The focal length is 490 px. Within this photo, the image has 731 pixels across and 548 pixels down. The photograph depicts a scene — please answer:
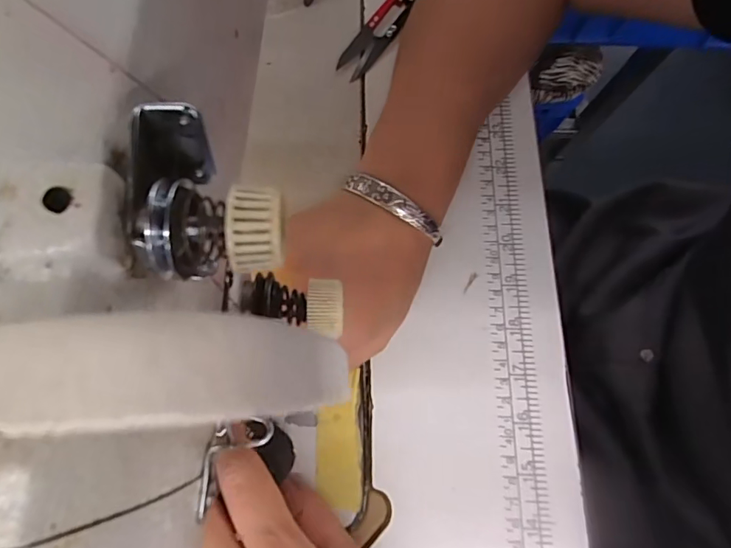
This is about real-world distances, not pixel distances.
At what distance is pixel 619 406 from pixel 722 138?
3.002ft

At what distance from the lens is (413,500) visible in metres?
0.274

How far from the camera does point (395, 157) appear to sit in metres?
0.254

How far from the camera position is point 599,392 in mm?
408

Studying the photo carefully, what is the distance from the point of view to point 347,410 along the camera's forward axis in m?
0.281

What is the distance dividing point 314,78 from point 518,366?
0.228 m

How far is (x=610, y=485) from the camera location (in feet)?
1.215

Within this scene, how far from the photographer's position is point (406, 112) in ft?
0.876

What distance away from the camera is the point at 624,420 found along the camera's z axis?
1.308ft

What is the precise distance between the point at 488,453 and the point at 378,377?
7.1 centimetres

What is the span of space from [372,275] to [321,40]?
0.652 feet

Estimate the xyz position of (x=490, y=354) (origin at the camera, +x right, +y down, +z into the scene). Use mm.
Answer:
(71, 45, 292)

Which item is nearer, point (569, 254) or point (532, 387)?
point (532, 387)

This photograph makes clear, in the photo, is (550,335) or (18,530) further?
(550,335)

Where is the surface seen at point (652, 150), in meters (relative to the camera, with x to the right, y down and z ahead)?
(0.590, -0.258, 1.042)

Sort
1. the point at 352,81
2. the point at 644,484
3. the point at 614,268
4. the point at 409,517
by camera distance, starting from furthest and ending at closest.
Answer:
the point at 614,268 → the point at 644,484 → the point at 352,81 → the point at 409,517

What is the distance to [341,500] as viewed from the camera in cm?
27.1

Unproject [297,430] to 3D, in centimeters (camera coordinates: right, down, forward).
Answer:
(-3.8, 8.5, 27.7)

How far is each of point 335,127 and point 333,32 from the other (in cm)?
7.6

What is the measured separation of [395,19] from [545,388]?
0.255 metres

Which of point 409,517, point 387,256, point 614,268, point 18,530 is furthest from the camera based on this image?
point 614,268

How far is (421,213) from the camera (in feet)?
0.815
